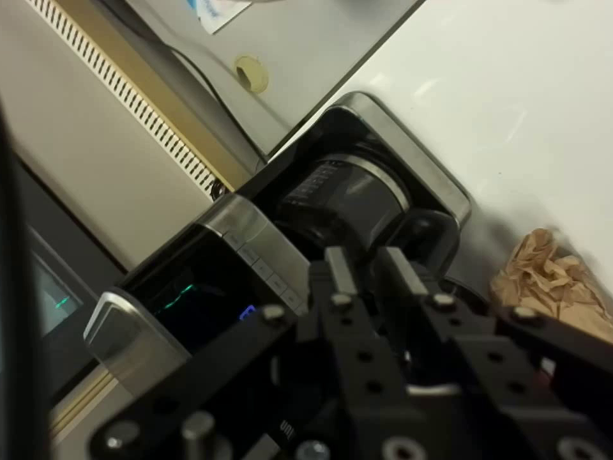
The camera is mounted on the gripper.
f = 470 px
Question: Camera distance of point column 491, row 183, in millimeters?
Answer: Somewhere near 486 mm.

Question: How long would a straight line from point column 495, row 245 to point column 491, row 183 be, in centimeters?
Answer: Estimated: 7.7 cm.

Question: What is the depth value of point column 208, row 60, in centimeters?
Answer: The camera is 56.1 cm from point column 208, row 60.

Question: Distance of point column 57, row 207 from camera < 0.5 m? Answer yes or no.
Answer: No

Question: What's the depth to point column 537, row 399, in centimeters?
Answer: Point column 537, row 399 sits about 8.9 cm away.

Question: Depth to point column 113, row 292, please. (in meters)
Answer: I'd say 0.327 m.

